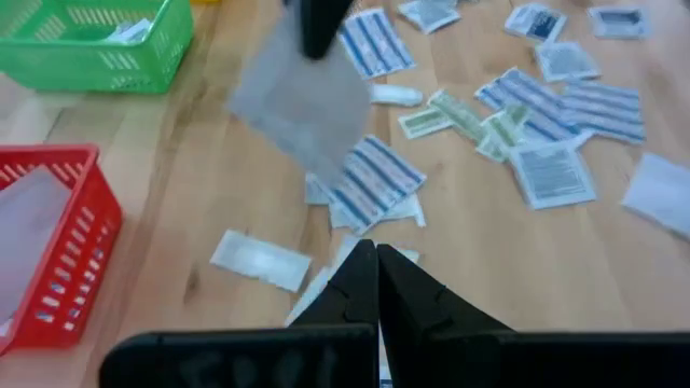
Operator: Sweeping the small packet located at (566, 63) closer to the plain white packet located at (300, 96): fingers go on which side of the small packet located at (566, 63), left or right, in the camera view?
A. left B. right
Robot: B. right
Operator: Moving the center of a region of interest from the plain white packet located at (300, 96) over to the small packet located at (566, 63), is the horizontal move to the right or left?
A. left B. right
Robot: B. right
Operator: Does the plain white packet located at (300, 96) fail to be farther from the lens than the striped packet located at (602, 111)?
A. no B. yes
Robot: B. yes
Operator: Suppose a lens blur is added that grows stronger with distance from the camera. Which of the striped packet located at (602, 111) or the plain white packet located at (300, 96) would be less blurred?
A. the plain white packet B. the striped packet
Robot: A. the plain white packet
